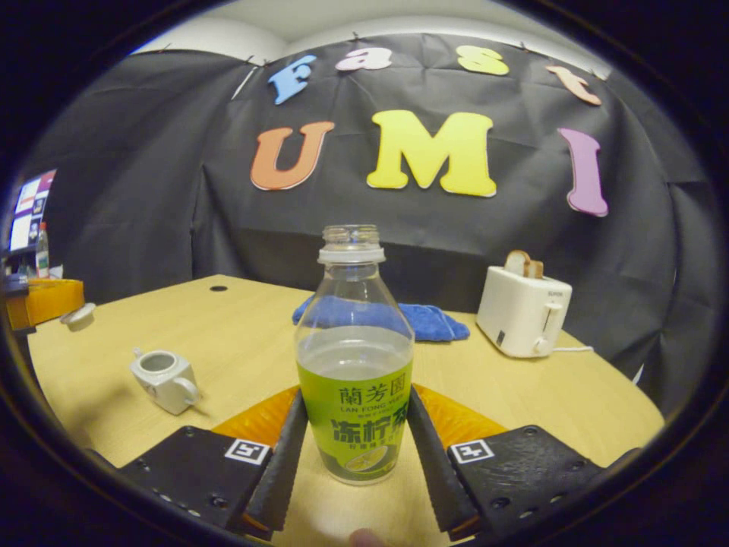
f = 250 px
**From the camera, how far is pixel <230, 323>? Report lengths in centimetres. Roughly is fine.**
Its depth is about 43 cm.

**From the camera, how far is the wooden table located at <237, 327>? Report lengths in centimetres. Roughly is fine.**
Its depth is about 42 cm.

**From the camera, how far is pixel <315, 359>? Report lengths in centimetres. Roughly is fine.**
Its depth is about 10 cm.

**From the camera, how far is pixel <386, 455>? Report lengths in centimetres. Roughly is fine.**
Its depth is about 11 cm.

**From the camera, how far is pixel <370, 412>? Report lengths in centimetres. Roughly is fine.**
Its depth is about 9 cm.

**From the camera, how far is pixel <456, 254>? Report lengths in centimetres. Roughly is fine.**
Its depth is about 58 cm.

